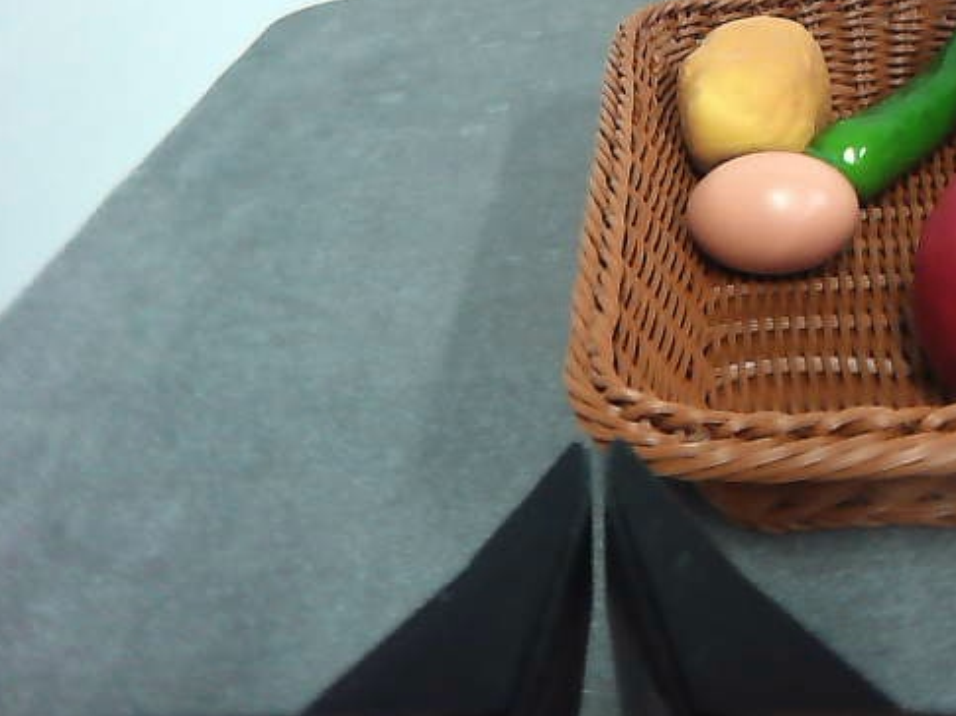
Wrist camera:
Would panning the wrist camera slightly left bring the wicker basket at (783,394) nearer the image centre?
no
Swiping the egg at (774,211) toward the gripper: right or left, from the camera's view?
left
